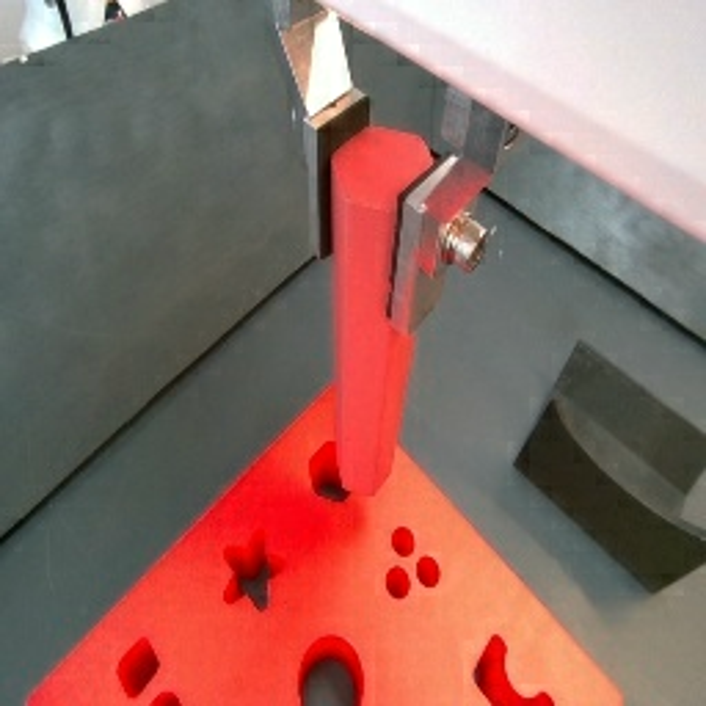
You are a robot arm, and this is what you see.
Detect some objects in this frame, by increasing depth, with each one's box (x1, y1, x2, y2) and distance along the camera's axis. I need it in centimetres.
1. red board with holes: [30, 392, 623, 706]; 25.8 cm
2. black curved block: [516, 345, 706, 590]; 36.0 cm

